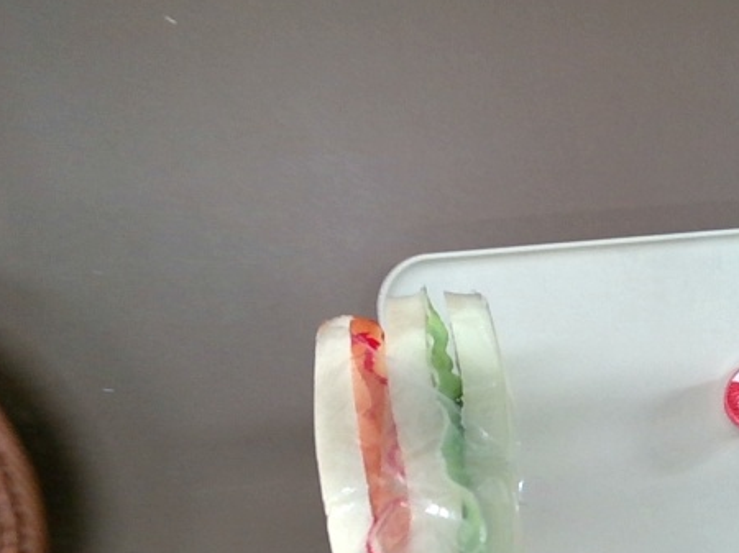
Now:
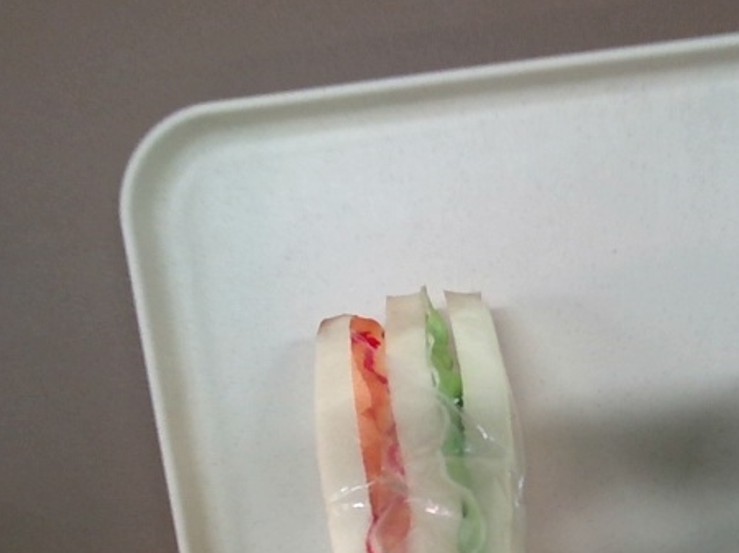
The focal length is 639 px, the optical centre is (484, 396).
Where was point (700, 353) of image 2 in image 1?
[655, 380]
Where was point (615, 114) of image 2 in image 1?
[619, 262]
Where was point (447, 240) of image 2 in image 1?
[536, 322]
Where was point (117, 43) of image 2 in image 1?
[368, 214]
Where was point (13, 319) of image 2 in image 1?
[301, 357]
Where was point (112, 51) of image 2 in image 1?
[365, 218]
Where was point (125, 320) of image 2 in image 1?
hidden
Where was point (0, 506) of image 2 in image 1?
[288, 459]
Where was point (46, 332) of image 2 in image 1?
hidden
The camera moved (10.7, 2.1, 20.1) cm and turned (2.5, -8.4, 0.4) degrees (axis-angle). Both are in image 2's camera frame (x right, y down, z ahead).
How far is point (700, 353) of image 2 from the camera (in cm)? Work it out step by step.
In image 1: (655, 380)
Lens distortion: small
With the camera's turn undone = (655, 380) rotated by (-2.5, 8.4, -0.4) degrees = (760, 406)
Parallax in x = 760 - 700 = 60 px
Pixels from centre = 760 - 484 = 276 px
Depth = (focal length * move right - pixels from centre * move ahead) / parallax = (639 * 10.7 - 276 * 20.1) / 60 = (6837.3 - 5547.6) / 60 = 1289.7 / 60 = 21.5 cm
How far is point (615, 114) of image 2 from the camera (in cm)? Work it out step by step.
In image 1: (619, 262)
Lens distortion: small
With the camera's turn undone = (619, 262) rotated by (-2.5, 8.4, -0.4) degrees = (718, 284)
Parallax in y = 284 - 114 = 170 px
Pixels from centre = 284 - 396 = -112 px
Depth = (focal length * move down - pixels from centre * move ahead) / parallax = (639 * 2.1 - (-112) * 20.1) / 170 = (1341.9 - (-2251.2)) / 170 = 3593.1 / 170 = 21.1 cm
